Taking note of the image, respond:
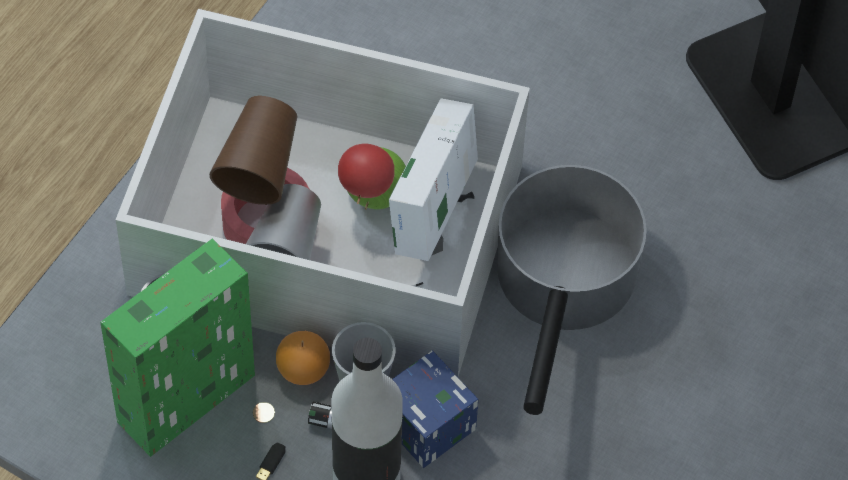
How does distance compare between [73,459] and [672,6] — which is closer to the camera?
[73,459]

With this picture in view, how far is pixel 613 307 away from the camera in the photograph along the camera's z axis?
309.5cm

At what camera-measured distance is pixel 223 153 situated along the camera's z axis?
3028mm

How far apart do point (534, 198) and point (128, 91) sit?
1.335 m

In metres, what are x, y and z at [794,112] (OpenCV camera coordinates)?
(0.452, -0.156, 3.259)

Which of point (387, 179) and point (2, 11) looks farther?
point (2, 11)

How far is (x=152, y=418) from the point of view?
2944 mm

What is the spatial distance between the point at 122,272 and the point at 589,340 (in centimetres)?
55.3

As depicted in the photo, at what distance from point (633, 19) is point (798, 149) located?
0.274 meters

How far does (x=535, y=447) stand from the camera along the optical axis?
3029mm

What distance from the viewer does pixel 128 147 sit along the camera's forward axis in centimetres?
426.6

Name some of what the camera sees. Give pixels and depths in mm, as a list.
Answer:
- pot (567, 256): 3154 mm
- cup (257, 152): 3015 mm

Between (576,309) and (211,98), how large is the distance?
53.9 centimetres

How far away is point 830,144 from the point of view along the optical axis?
3236 millimetres

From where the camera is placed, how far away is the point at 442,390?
2.978 meters

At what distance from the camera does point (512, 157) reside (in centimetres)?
307.5

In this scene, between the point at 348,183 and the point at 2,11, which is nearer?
the point at 348,183

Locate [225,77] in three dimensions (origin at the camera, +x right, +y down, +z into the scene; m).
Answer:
(-0.239, -0.196, 3.214)
